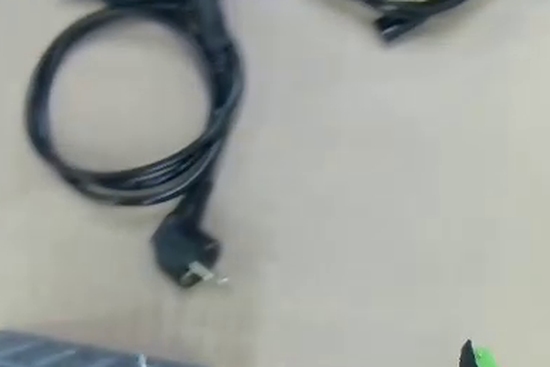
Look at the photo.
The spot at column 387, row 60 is 0.0 centimetres above the work surface.
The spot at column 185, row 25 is 1.7 centimetres above the work surface.
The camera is 32.3 centimetres above the work surface.
